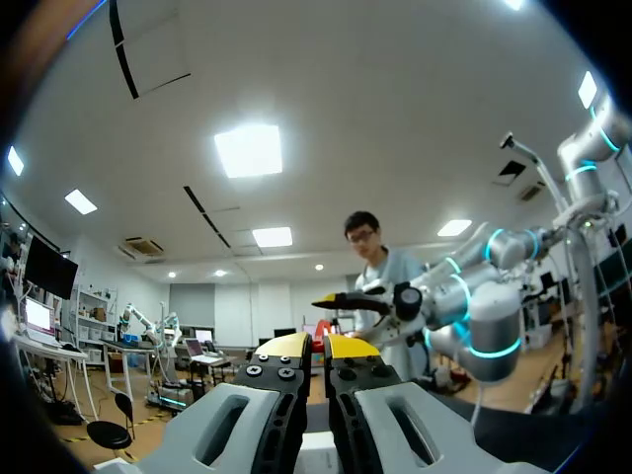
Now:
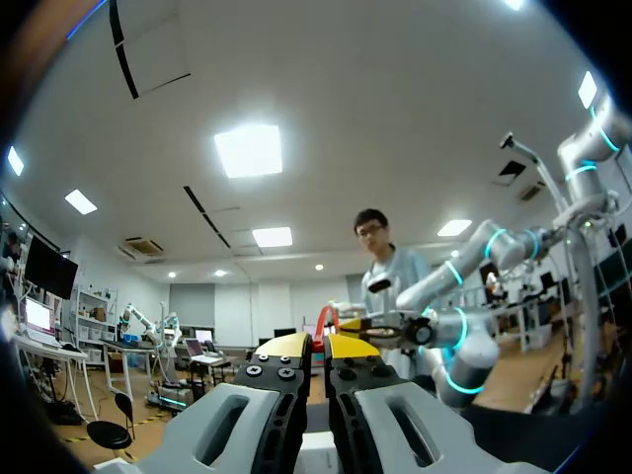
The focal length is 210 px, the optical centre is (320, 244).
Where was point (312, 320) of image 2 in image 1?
[312, 320]
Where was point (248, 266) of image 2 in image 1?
[248, 266]
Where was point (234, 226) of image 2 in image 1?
[234, 226]
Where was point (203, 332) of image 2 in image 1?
[203, 332]
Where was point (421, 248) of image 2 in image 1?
[420, 248]
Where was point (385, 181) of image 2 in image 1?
[385, 181]
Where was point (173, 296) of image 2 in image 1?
[173, 296]
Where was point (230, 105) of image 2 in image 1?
[230, 105]
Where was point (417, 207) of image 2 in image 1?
[417, 207]
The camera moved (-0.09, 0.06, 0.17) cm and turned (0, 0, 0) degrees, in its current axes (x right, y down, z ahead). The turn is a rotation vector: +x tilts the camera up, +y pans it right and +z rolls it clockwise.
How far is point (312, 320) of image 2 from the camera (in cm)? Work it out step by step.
Match in image 1: (312, 320)
Lens distortion: small
Corrected for the turn = (312, 320) rotated by (0, 0, 0) degrees = (312, 320)
Parallax in x = 312 - 312 = 0 px, too small to triangulate
Depth by eye ≈ 472.0 cm
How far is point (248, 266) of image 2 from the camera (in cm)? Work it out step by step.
Match in image 1: (248, 266)
Lens distortion: small
Corrected for the turn = (248, 266) rotated by (0, 0, 0) degrees = (248, 266)
Parallax in x = 248 - 248 = 0 px, too small to triangulate
Depth by eye ≈ 415.8 cm
